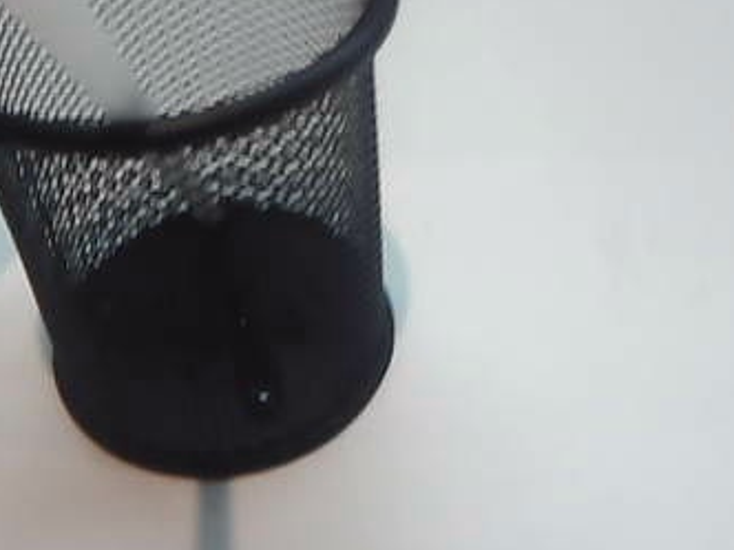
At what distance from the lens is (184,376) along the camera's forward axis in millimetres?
201

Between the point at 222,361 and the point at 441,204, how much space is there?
0.099 metres

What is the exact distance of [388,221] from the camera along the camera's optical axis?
27.5 centimetres

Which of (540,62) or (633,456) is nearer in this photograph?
(633,456)

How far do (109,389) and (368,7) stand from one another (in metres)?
0.099

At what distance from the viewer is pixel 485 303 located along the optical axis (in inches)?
9.96

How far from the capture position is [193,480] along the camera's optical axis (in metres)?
0.218

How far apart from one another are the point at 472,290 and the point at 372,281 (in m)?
0.039

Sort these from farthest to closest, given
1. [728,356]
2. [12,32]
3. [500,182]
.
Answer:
1. [500,182]
2. [728,356]
3. [12,32]

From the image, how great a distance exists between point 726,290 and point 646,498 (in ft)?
0.215

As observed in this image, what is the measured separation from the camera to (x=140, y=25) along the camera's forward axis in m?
0.212

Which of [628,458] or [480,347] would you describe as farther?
[480,347]

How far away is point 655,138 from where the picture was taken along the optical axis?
29.6 centimetres

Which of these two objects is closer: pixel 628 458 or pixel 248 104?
pixel 248 104

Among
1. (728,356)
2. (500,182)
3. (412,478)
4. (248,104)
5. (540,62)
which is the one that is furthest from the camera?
(540,62)

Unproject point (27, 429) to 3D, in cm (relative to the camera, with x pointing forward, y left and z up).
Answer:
(22.8, 7.8, -3.6)

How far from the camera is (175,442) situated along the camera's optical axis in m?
0.214

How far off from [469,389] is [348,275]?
4.4cm

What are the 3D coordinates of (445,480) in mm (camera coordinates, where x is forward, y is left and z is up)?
(218, -16, -44)

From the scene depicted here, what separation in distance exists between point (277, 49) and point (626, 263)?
0.358ft

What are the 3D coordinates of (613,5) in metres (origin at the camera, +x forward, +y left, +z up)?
(0.347, -0.083, 0.092)

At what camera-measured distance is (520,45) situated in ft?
1.091

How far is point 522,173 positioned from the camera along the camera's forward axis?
0.287 metres
